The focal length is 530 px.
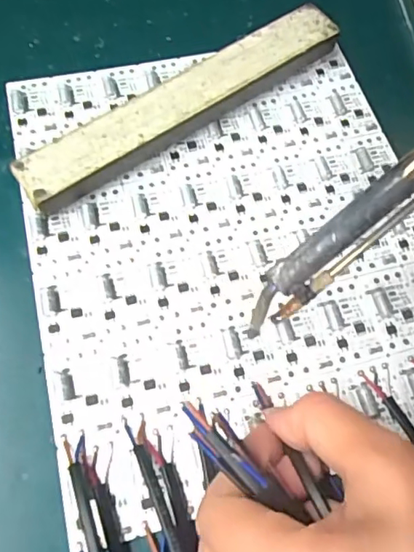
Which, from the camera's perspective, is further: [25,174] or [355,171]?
[355,171]

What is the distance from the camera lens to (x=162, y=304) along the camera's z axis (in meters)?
0.257

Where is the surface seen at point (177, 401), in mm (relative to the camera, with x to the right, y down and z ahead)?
(-13, 54, 242)

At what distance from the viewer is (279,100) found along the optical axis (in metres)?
0.308

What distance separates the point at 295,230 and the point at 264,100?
3.42 inches

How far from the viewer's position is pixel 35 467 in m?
0.230

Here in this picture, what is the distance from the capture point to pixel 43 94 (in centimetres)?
29.7

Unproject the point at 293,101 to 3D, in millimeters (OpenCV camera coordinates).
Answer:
(52, -104, 308)

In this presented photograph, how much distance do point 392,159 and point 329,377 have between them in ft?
0.425

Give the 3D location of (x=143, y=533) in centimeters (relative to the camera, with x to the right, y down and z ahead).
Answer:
(-2.5, 10.1, 22.2)

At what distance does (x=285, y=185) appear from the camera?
28.4 cm

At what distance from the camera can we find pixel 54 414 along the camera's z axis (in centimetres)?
23.6

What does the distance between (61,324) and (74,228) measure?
4.9cm

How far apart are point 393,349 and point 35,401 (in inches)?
6.52

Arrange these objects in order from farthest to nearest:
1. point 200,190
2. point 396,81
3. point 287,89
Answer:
point 396,81
point 287,89
point 200,190

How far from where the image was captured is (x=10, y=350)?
0.248 metres

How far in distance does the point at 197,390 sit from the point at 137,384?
27mm

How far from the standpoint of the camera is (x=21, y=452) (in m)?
0.232

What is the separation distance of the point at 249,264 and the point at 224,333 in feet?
0.125

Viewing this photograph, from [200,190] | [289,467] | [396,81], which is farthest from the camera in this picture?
[396,81]

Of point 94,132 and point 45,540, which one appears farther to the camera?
point 94,132

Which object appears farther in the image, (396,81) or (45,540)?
(396,81)

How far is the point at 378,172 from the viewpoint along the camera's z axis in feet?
0.955
